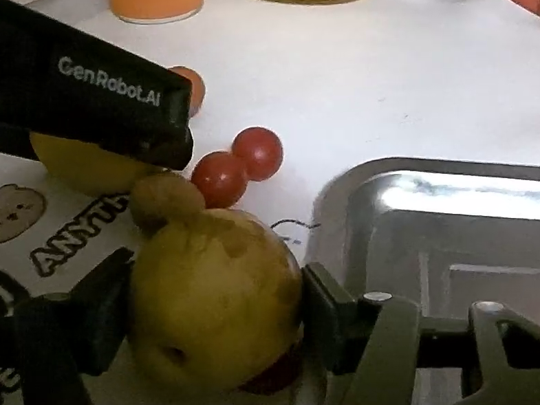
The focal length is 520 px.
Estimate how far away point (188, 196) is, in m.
0.195
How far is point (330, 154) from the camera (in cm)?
25.7
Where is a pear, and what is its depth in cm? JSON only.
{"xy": [213, 300], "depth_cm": 11.0}
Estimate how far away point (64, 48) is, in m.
0.105
